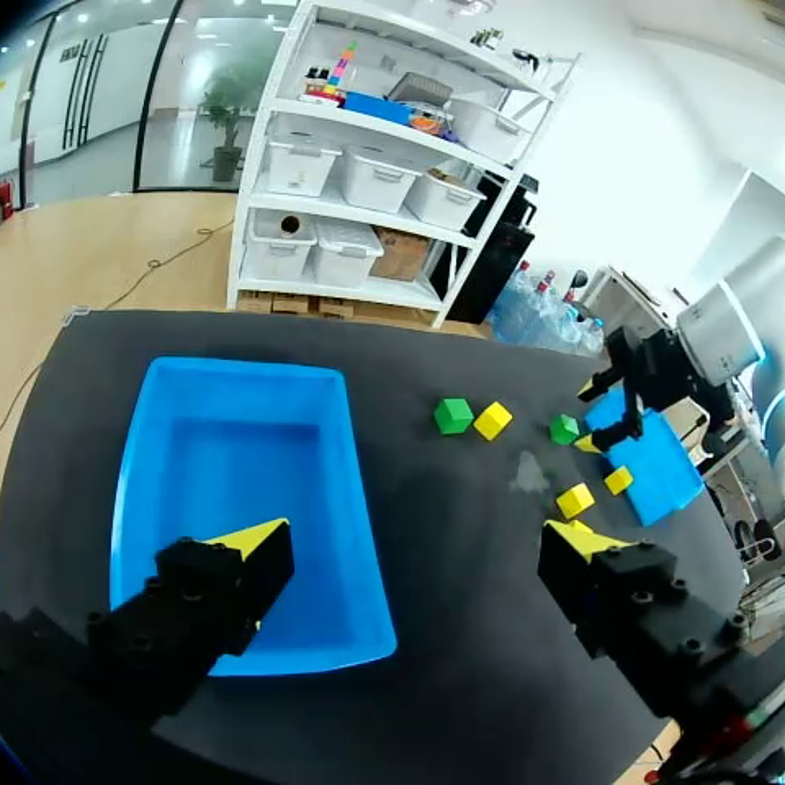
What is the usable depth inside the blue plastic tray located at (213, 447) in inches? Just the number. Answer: 3
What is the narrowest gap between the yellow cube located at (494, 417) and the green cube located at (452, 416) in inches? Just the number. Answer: 1
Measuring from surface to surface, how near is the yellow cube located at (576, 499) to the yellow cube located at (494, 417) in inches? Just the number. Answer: 4
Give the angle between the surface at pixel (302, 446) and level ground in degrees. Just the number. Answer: 1
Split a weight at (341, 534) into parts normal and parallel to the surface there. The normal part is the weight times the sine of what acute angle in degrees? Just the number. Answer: 6
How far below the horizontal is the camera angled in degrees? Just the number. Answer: 43
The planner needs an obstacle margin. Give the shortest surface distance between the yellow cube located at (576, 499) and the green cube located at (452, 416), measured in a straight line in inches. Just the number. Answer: 6
